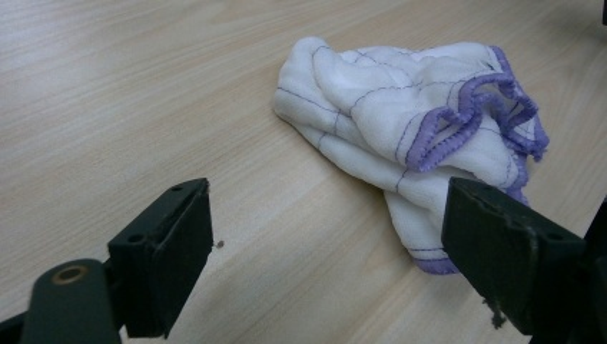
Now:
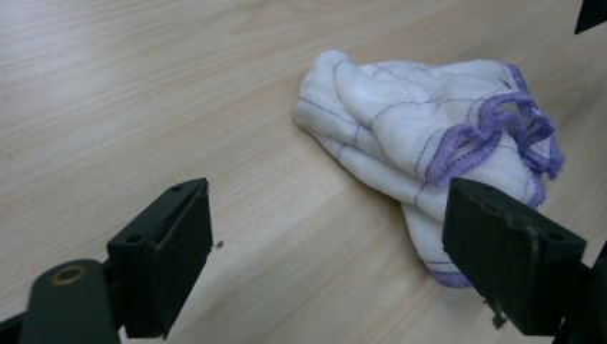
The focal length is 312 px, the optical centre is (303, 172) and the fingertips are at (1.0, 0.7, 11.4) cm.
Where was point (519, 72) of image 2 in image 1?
[502, 53]
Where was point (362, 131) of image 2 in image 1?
[342, 118]
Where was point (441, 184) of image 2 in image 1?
[422, 169]
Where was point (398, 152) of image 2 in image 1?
[378, 139]
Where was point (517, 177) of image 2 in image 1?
[499, 159]
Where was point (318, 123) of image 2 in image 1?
[297, 113]
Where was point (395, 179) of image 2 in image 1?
[376, 167]
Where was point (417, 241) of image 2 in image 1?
[400, 229]
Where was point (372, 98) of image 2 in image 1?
[352, 84]
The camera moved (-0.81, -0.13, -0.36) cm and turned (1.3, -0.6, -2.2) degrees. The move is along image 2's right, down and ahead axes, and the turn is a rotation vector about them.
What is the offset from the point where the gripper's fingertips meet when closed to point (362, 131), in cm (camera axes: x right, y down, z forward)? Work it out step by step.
In image 1: (342, 118)
Lens distortion: small
With the camera's turn undone = (342, 118) rotated by (-1.3, 0.6, 2.2) degrees = (347, 127)
Shift in x = 347 - 362 = -15 px
Pixels from centre = 347 - 303 = 44 px
Depth = (focal length * move right - pixels from centre * move ahead) / shift = (312 * (-0.81) - 44 * (-0.36)) / (-15) = (-252.72 - (-15.84)) / (-15) = -236.88 / (-15) = 15.8 cm
Right of the camera = (x - centre x) * depth / focal length = (362 - 303) * 15.8 / 312 = 3.0 cm
Down from the camera = (y - centre y) * depth / focal length = (131 - 172) * 15.8 / 312 = -2.1 cm
Offset = (right, down, depth) - fingertips = (3.0, -2.1, 15.8) - (1.0, 0.7, 11.4) = (2.0, -2.8, 4.4) cm
Would the fingertips close on that exact spot? no
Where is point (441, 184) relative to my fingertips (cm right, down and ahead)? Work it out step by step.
In image 1: (422, 169)
Lens distortion: small
With the camera's turn undone = (422, 169) rotated by (-1.3, 0.6, 2.2) degrees = (426, 181)
Shift in x = 426 - 441 = -15 px
Pixels from centre = 426 - 303 = 123 px
Depth = (focal length * move right - pixels from centre * move ahead) / shift = (312 * (-0.81) - 123 * (-0.36)) / (-15) = (-252.72 - (-44.28)) / (-15) = -208.44 / (-15) = 13.9 cm
Right of the camera = (x - centre x) * depth / focal length = (441 - 303) * 13.9 / 312 = 6.1 cm
Down from the camera = (y - centre y) * depth / focal length = (184 - 172) * 13.9 / 312 = 0.5 cm
Offset = (right, down, depth) - fingertips = (6.1, 0.5, 13.9) - (1.0, 0.7, 11.4) = (5.1, -0.2, 2.5) cm
Would the fingertips close on that exact spot? no
